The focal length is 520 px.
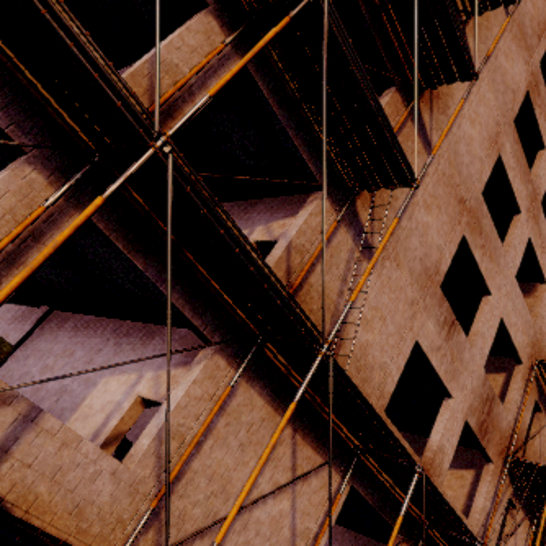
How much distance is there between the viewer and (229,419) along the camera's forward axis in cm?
924

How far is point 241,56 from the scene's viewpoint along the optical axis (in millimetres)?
9234

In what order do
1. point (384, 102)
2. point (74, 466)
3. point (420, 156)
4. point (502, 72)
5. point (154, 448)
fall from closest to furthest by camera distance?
1. point (74, 466)
2. point (154, 448)
3. point (384, 102)
4. point (420, 156)
5. point (502, 72)

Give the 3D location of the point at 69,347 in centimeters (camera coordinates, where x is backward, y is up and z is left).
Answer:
(-1300, -170, 463)

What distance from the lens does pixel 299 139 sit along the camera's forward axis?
10.3 m

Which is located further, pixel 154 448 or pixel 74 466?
pixel 154 448

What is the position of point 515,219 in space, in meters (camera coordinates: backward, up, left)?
(-18.52, 2.01, -9.14)

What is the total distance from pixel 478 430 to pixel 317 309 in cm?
881

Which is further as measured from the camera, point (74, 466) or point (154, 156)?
point (74, 466)

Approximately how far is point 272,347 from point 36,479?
13.8 feet

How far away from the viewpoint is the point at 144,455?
8163mm

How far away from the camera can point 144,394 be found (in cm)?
989

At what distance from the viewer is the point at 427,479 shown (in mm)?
10549

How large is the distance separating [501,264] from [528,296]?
5225 millimetres

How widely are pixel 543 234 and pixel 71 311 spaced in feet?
57.2

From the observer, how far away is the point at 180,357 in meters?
10.1

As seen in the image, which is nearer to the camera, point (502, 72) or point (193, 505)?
point (193, 505)

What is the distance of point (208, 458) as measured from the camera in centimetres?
895

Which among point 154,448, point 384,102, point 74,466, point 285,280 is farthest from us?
point 384,102

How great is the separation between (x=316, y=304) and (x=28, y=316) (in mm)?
9318

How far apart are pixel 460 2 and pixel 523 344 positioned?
12114 mm

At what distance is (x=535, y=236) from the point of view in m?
19.5

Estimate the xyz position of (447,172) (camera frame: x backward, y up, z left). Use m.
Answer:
(-14.46, 2.92, -5.07)
